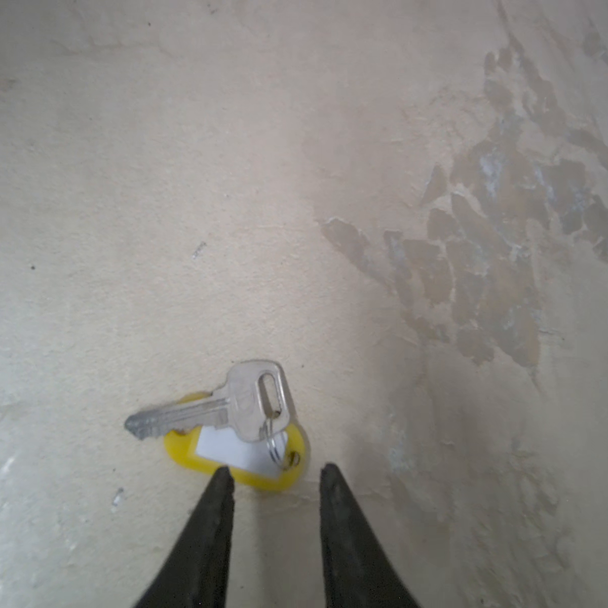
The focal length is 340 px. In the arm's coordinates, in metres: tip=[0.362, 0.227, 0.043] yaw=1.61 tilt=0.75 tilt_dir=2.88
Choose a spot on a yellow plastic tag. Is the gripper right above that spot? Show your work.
Yellow plastic tag: at (183, 454)
Going straight down, the gripper lands at: (255, 475)
Gap right in the image ≈ -0.024 m
Gap up in the image ≈ 0.008 m
Image right, in the arm's axes = (cos(yaw), sin(yaw)) = (cos(1.61), sin(1.61)) = (-0.039, 0.999)
Image up, in the arm's axes = (-sin(yaw), cos(yaw)) = (-0.999, -0.039)
Move = gap right × image right + gap up × image up = -0.024 × (-0.039, 0.999) + 0.008 × (-0.999, -0.039) = (-0.007, -0.024) m
New position = tip + move = (0.362, 0.227) + (-0.007, -0.024) = (0.355, 0.203) m
Length of the move = √((-0.007)² + (-0.024)²) = 0.025 m
Lined up (within 0.02 m)? 0.025 ≥ 0.02, so no
